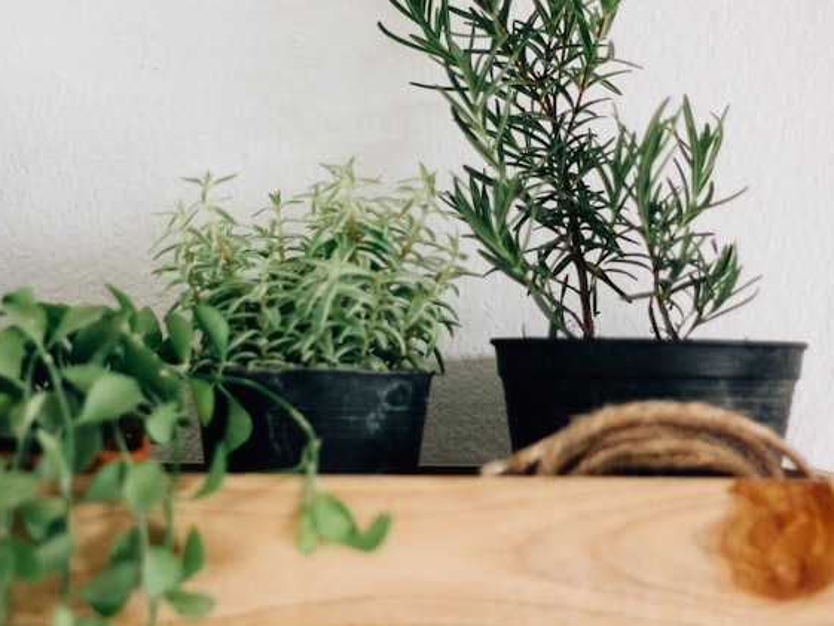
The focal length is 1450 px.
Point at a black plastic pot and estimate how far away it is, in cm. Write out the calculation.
Position in the image: (641, 378)
Endpoints: (504, 381), (799, 372)
Size in pixels = √((799 - 504)² + (381 - 372)²) = 295 px
Physical size ≈ 11.7 cm
Depth = focal length × physical size / size in pixels = 1450 × 11.7 / 295 = 57.5 cm
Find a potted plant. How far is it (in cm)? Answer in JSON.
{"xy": [571, 150], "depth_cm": 63.0}
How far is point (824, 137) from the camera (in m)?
0.711
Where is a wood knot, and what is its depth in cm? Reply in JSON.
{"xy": [785, 537], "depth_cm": 53.5}
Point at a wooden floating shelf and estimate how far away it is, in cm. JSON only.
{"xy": [391, 589], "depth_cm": 53.2}
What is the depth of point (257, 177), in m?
0.713
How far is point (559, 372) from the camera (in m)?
0.580
